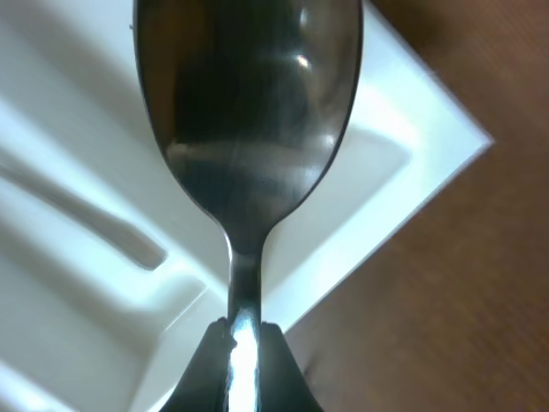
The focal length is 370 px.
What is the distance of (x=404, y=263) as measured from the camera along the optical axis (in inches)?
8.51

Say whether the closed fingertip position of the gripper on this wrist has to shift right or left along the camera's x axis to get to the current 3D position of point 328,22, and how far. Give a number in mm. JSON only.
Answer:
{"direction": "right", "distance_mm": 19}

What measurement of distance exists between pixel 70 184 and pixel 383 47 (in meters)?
0.169

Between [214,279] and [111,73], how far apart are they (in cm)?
12.1

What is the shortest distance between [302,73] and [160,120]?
0.100 feet

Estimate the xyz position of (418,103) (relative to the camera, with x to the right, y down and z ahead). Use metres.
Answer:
(0.055, -0.040, 0.149)

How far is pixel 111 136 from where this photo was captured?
7.38 inches

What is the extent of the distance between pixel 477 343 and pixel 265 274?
0.492 ft

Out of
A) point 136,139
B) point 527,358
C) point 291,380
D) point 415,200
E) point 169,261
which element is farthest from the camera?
point 527,358

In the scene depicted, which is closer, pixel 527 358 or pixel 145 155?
pixel 145 155

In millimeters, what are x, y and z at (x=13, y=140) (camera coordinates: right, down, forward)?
(-142, -36, 188)

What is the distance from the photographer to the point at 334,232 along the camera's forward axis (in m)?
0.159

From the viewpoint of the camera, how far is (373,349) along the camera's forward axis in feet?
0.750

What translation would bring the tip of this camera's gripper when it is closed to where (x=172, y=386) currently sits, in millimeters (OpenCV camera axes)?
(-42, 55, 86)

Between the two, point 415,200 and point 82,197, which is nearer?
point 415,200

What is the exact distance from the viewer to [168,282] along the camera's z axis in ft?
0.688

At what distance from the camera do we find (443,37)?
18.9 cm

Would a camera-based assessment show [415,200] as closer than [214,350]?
No

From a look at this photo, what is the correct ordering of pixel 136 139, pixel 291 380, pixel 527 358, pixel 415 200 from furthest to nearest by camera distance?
pixel 527 358
pixel 136 139
pixel 415 200
pixel 291 380

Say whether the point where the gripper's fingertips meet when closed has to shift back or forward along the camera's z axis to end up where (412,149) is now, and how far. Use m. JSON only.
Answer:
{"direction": "forward", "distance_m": 0.059}

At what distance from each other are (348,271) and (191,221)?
8.7cm

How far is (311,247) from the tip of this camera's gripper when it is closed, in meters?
0.073

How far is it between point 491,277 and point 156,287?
192 mm

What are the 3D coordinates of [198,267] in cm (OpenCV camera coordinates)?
(-4.3, 3.4, 20.6)

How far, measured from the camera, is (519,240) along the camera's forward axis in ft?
0.715

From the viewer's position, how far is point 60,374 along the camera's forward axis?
18.3 cm

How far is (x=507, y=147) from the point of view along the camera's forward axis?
0.671 feet
